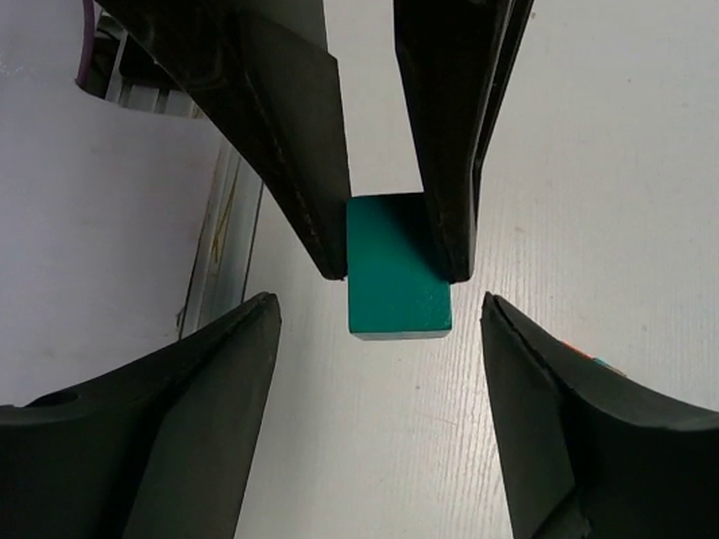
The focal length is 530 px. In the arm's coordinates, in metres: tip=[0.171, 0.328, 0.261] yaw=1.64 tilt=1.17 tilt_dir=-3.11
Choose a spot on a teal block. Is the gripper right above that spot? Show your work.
Teal block: at (397, 287)
Where the gripper would land: (379, 306)
Error right in the picture ≈ 0.003 m
Error up in the picture ≈ 0.002 m
Picture right, in the arm's axes = (cos(yaw), sin(yaw)) = (cos(1.64), sin(1.64)) = (-0.069, 0.998)
Picture up, in the arm's axes = (-sin(yaw), cos(yaw)) = (-0.998, -0.069)
Move = error right × picture right + error up × picture up = 0.003 × (-0.069, 0.998) + 0.002 × (-0.998, -0.069) = (-0.002, 0.003) m
Goal = tip + move = (0.171, 0.328) + (-0.002, 0.003) = (0.169, 0.331) m
Length of the move = √((-0.002)² + 0.003²) = 0.004 m
Lined up (within 0.02 m)? 0.004 < 0.02, so yes
